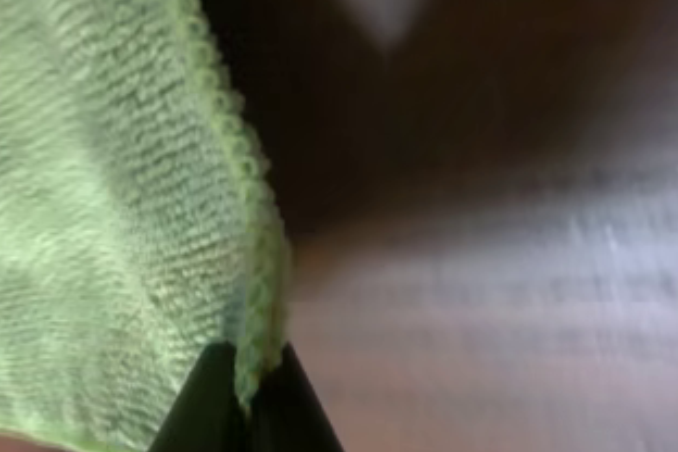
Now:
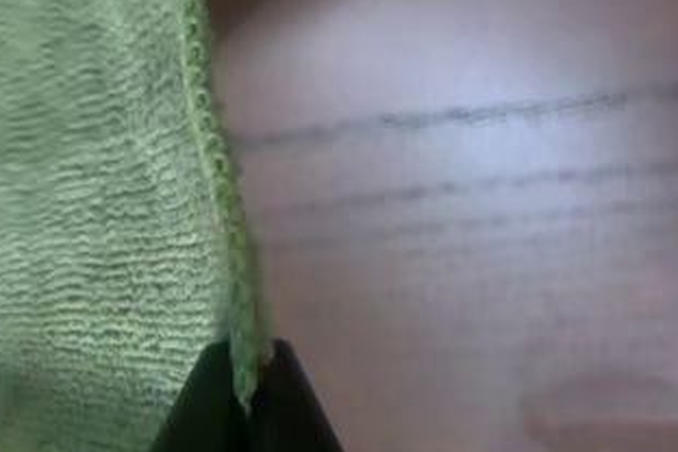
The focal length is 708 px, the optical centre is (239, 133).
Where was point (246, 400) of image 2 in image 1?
on the gripper
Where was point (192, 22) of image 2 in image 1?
moved
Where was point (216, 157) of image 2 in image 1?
moved
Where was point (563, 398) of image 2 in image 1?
out of view
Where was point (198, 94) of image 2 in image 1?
moved
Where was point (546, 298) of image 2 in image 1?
out of view
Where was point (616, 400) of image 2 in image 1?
out of view
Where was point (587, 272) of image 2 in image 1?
out of view
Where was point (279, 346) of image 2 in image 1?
on the gripper
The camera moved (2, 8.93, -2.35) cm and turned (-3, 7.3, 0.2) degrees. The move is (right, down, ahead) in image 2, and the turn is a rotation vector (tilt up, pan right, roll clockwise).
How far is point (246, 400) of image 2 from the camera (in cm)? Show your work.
Match in image 1: it moves with the camera, so can't triangulate
Depth by eye ≈ 7.5 cm
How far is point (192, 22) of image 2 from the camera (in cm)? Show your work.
Match in image 1: it moved, so can't triangulate
Depth by eye ≈ 9.4 cm
